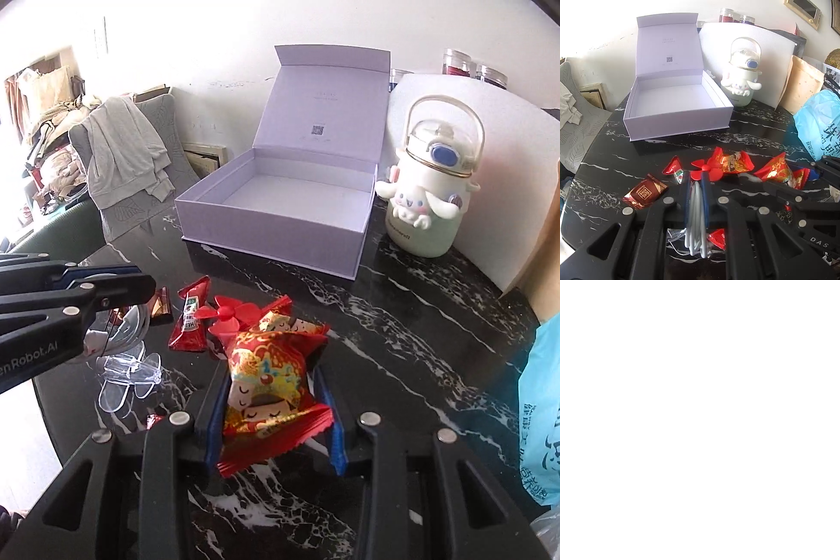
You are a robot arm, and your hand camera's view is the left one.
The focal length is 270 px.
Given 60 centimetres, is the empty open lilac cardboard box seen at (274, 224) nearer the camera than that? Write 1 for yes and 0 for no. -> 1
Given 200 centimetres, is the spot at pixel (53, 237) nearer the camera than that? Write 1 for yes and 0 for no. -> 1
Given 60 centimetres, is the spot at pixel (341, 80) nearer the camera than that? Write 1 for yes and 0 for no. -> 1
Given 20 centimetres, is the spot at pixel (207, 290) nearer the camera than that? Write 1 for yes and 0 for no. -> 0
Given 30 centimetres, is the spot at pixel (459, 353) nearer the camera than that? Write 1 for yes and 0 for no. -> 1
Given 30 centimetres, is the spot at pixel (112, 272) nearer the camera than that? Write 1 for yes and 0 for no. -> 1
